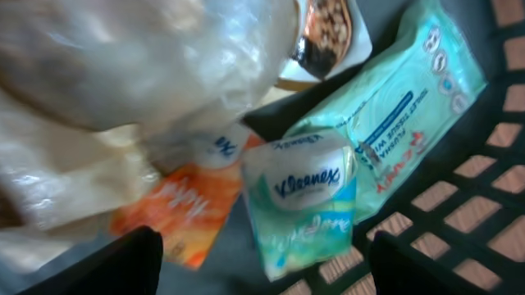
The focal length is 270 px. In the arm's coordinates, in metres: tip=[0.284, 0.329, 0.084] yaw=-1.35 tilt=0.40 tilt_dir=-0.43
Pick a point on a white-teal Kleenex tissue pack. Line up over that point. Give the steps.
White-teal Kleenex tissue pack: pixel (303, 205)
Spot straight below the gripper: (245, 211)
Offset right in the picture: about 0.025 m
Offset up in the picture: about 0.004 m
Picture right, in the arm's axes = (cos(yaw), sin(yaw)) = (cos(-1.35), sin(-1.35)) = (0.219, -0.976)
Picture up, in the arm's axes = (-sin(yaw), cos(yaw)) = (0.976, 0.219)
Move = offset right * picture right + offset up * picture up = 0.025 * (0.219, -0.976) + 0.004 * (0.976, 0.219) = (0.009, -0.024) m
Goal = tip + move = (0.284, 0.329) + (0.009, -0.024) = (0.293, 0.305) m
Distance to move = sqrt(0.009^2 + (-0.024)^2) = 0.026 m
Lined up before moving (within 0.02 m)? 0.026 >= 0.02, so no
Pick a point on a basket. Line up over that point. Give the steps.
Basket: pixel (459, 205)
Spot straight below the gripper: (245, 211)
Offset right in the picture: about 0.123 m
Offset up in the picture: about -0.006 m, ignoring height (the point only appears above the landing spot because of the viewpoint)
Picture right, in the arm's axes = (cos(yaw), sin(yaw)) = (cos(-1.35), sin(-1.35)) = (0.219, -0.976)
Picture up, in the arm's axes = (-sin(yaw), cos(yaw)) = (0.976, 0.219)
Move = offset right * picture right + offset up * picture up = 0.123 * (0.219, -0.976) + (-0.006) * (0.976, 0.219) = (0.021, -0.121) m
Goal = tip + move = (0.284, 0.329) + (0.021, -0.121) = (0.305, 0.208) m
Distance to move = sqrt(0.021^2 + (-0.121)^2) = 0.123 m
Lined up before moving (within 0.02 m)? 0.123 >= 0.02, so no
